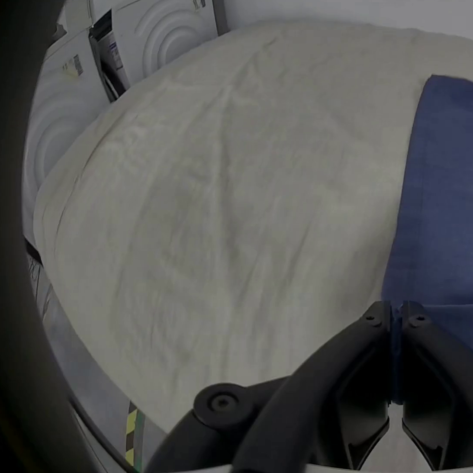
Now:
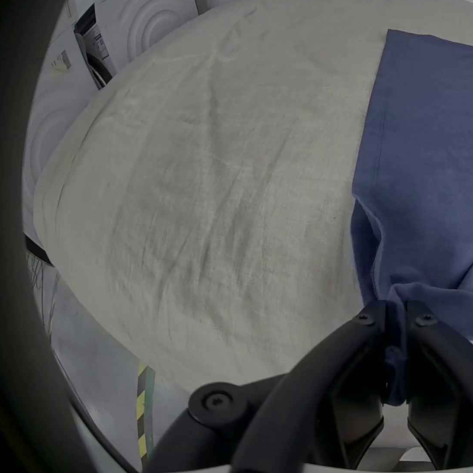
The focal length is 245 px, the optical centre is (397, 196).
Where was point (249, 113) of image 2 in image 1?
[265, 181]
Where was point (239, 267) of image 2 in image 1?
[263, 376]
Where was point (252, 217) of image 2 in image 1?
[274, 323]
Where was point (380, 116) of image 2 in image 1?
[414, 202]
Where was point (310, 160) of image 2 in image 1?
[338, 258]
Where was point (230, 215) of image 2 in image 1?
[247, 315]
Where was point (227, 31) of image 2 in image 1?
[244, 63]
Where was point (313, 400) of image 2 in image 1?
on the gripper
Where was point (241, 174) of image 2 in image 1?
[258, 264]
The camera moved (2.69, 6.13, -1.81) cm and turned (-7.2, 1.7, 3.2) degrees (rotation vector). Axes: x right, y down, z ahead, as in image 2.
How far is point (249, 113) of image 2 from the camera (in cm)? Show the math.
Same point in image 1: (265, 181)
Lens distortion: too large to triangulate
Estimated depth ≈ 24.4 cm
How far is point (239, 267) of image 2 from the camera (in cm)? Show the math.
Same point in image 1: (263, 376)
Lens distortion: too large to triangulate
Estimated depth ≈ 15.3 cm
